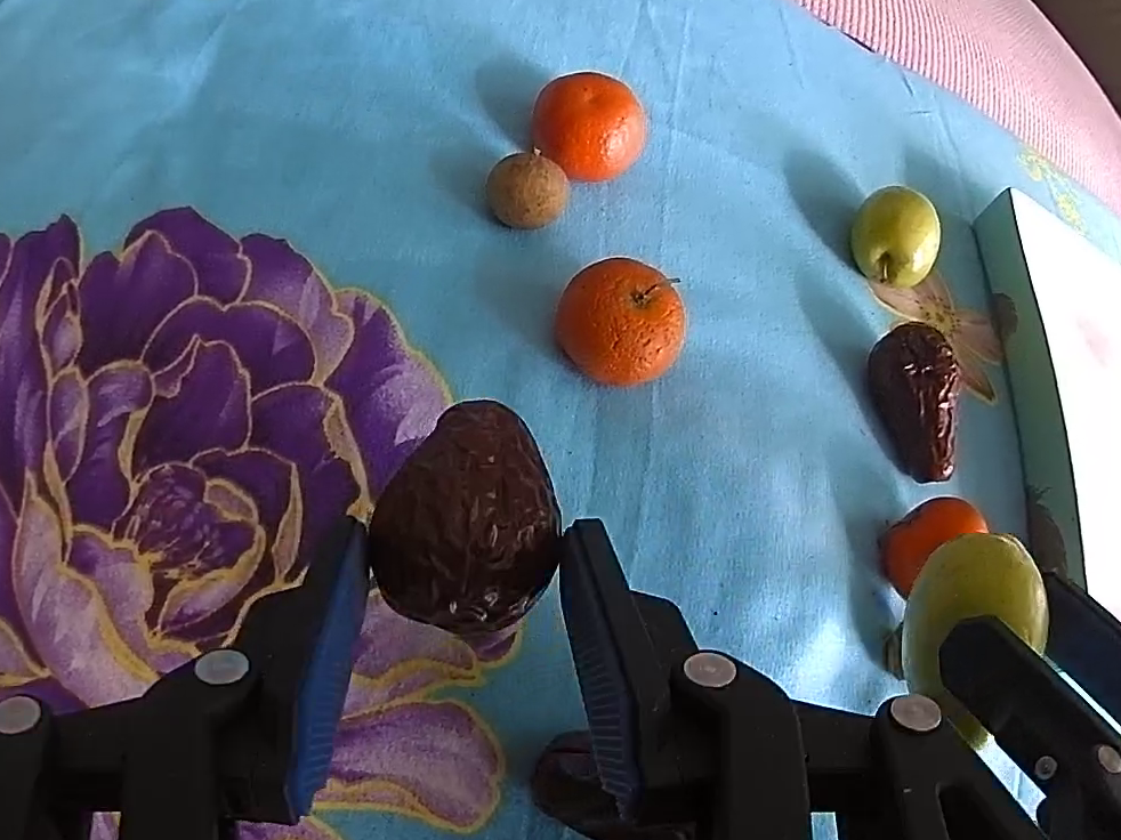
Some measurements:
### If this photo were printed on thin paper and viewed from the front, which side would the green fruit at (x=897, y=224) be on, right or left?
right

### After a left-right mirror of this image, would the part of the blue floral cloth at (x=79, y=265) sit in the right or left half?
right

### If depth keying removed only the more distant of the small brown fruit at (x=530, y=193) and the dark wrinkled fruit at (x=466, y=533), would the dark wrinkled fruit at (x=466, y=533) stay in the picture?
yes

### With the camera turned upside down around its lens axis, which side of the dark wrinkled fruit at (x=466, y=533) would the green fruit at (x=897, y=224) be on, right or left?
left

